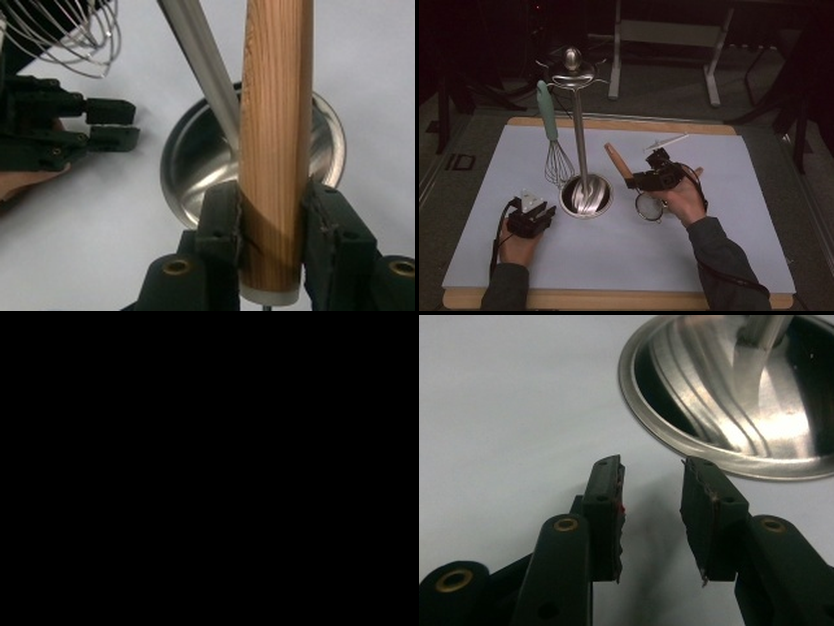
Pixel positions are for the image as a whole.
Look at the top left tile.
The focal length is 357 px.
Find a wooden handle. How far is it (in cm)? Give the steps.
Location: (277, 148)
Edges: (241, 144), (307, 147)
Apparent size = √((307 − 241)² + (147 − 144)²) = 66 px
Real size ≈ 1.9 cm
Depth = focal length × real size ÷ apparent size = 357 × 1.9 ÷ 66 = 10.3 cm
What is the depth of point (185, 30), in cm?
17.3
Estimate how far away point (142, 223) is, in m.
0.283
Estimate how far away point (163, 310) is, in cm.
6.1
